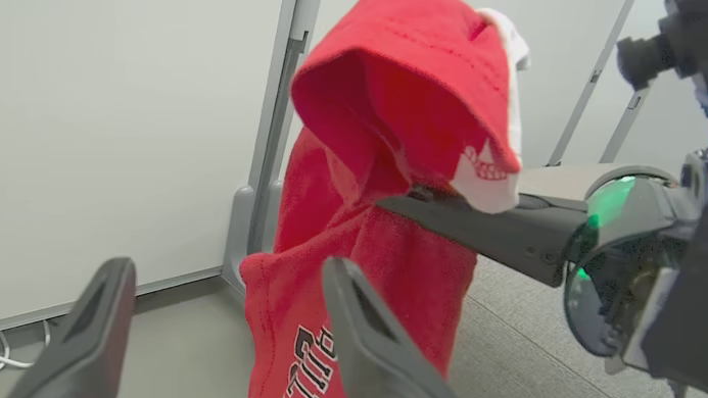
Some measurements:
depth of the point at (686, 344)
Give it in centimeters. 14.2 centimeters
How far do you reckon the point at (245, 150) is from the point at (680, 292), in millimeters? 727 millimeters
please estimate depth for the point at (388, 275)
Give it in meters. 0.199 meters
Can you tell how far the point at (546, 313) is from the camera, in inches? 19.1 inches
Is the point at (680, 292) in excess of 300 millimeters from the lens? no
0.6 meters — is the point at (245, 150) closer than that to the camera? no
